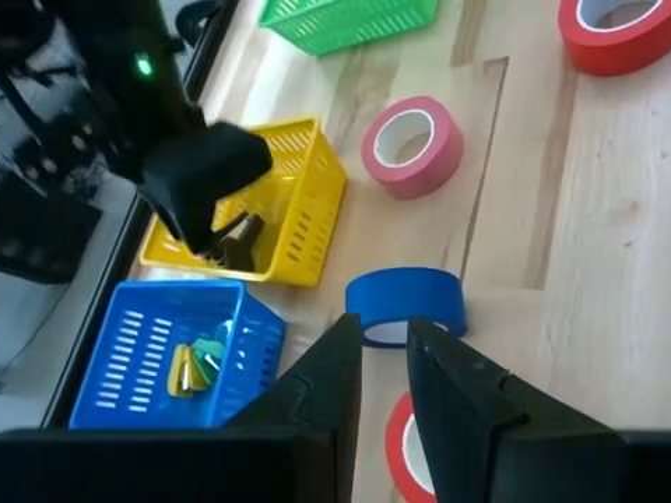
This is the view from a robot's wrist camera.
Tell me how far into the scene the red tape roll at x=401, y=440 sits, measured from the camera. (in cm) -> 21.6 centimetres
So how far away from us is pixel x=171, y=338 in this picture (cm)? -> 37.7 centimetres
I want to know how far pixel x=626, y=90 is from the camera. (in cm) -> 23.8 centimetres
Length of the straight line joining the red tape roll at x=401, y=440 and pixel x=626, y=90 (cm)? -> 21.7 centimetres
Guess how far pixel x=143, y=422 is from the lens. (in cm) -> 35.6 centimetres
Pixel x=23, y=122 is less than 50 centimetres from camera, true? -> yes
